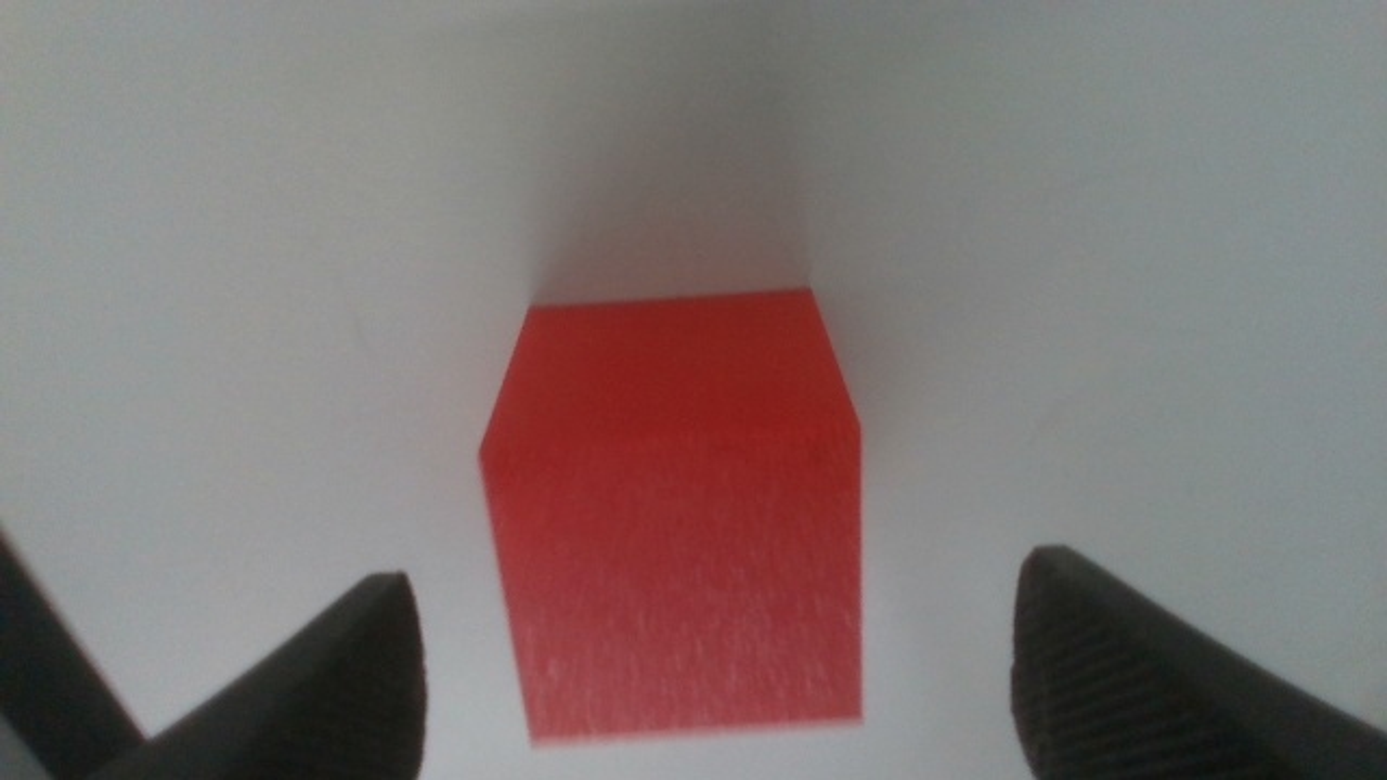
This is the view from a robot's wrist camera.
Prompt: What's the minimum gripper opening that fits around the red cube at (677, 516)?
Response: 0.046m

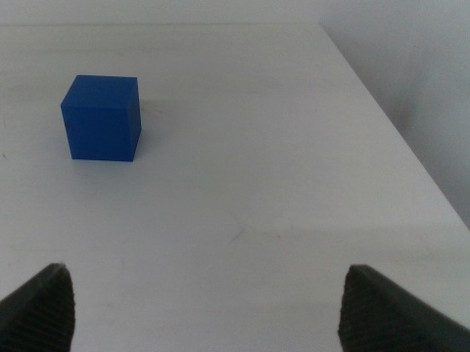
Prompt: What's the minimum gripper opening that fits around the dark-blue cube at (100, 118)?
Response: 0.067m

